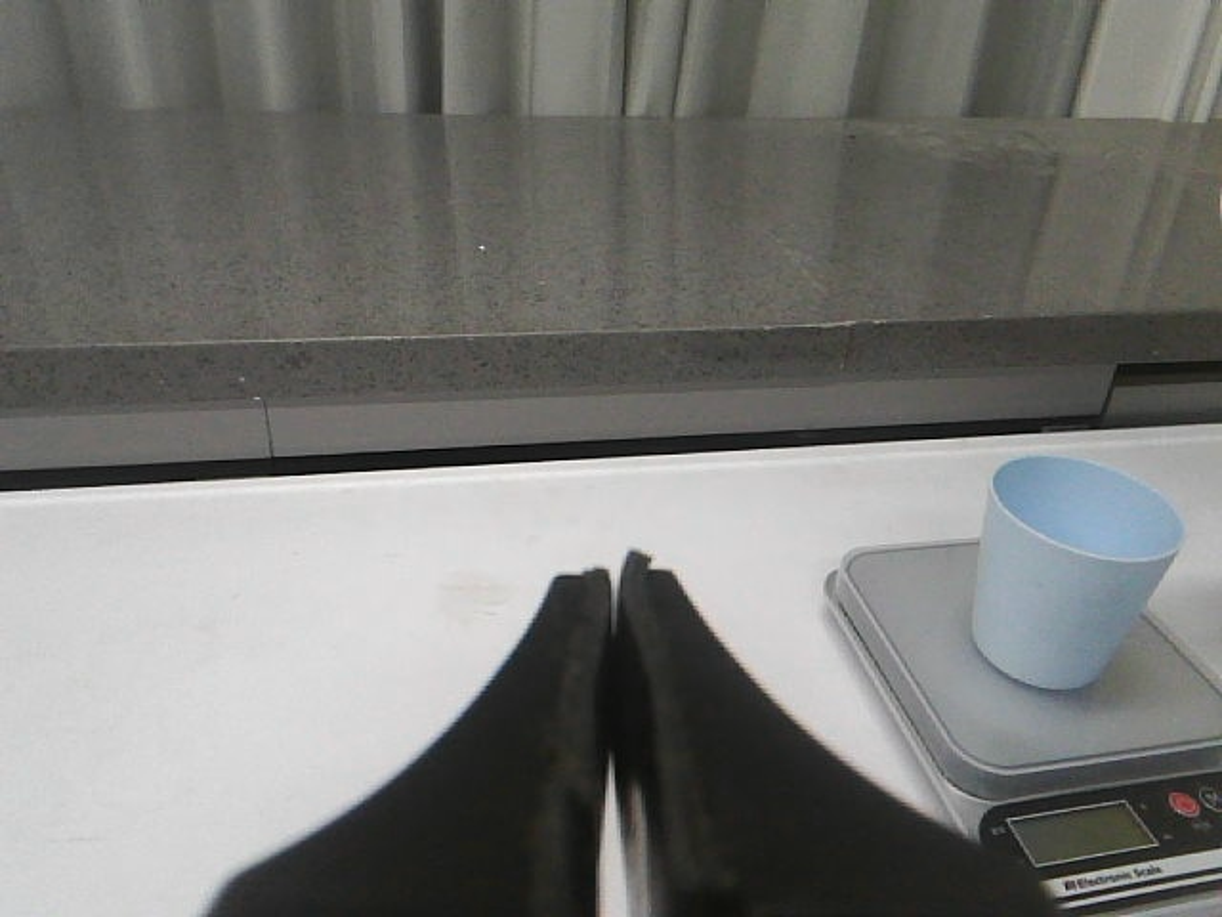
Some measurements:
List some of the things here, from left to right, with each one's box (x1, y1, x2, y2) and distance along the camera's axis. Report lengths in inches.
gray digital scale: [827, 541, 1222, 915]; 15.2 in
light blue cup: [972, 457, 1184, 690]; 14.7 in

